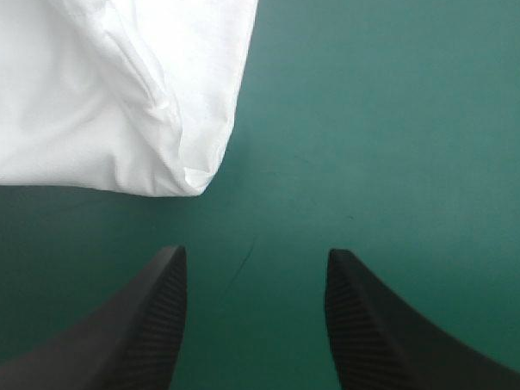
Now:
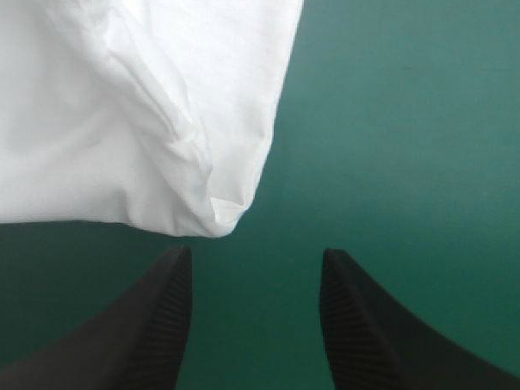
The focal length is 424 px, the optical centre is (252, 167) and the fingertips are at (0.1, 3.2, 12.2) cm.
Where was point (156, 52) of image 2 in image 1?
[139, 39]
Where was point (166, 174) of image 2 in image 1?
[146, 135]
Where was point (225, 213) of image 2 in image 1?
[195, 178]
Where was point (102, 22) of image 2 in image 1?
[101, 10]
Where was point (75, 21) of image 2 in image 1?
[82, 6]
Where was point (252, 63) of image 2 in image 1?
[216, 62]
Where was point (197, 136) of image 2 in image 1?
[171, 104]
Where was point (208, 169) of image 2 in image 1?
[179, 130]
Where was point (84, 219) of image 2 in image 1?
[78, 184]
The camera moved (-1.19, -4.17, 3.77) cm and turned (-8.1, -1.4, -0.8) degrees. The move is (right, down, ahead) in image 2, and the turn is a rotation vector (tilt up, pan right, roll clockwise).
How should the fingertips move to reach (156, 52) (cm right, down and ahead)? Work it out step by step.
Match in image 1: (139, 39)
Lens distortion: small
Corrected for the turn = (139, 39) rotated by (8.1, 1.4, 0.8) degrees = (146, -30)
Shift in y = -30 - 52 = -82 px
Pixels from centre = -30 - 167 = -197 px
Depth = (focal length * move down - pixels from centre * move ahead) / shift = (424 * (-4.17) - (-197) * 3.77) / (-82) = (-1768.08 - (-742.69)) / (-82) = -1025.39 / (-82) = 12.5 cm
Right of the camera = (x - centre x) * depth / focal length = (156 - 252) * 12.5 / 424 = -2.8 cm
Down from the camera = (y - centre y) * depth / focal length = (52 - 167) * 12.5 / 424 = -3.4 cm
Offset = (right, down, depth) - fingertips = (-2.8, -3.4, 12.5) - (0.1, 3.2, 12.2) = (-2.9, -6.6, 0.3) cm
Would closing now pinch that exact spot? no
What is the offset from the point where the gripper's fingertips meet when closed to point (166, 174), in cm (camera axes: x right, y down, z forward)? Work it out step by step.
Match in image 1: (146, 135)
Lens distortion: small
Corrected for the turn = (146, 135) rotated by (8.1, 1.4, 0.8) degrees = (156, 73)
Shift in y = 73 - 174 = -101 px
Pixels from centre = 73 - 167 = -94 px
Depth = (focal length * move down - pixels from centre * move ahead) / shift = (424 * (-4.17) - (-94) * 3.77) / (-101) = (-1768.08 - (-354.38)) / (-101) = -1413.7 / (-101) = 14.0 cm
Right of the camera = (x - centre x) * depth / focal length = (166 - 252) * 14.0 / 424 = -2.8 cm
Down from the camera = (y - centre y) * depth / focal length = (174 - 167) * 14.0 / 424 = 0.2 cm
Offset = (right, down, depth) - fingertips = (-2.8, 0.2, 14.0) - (0.1, 3.2, 12.2) = (-2.9, -3.0, 1.8) cm
Would closing now pinch that exact spot? no
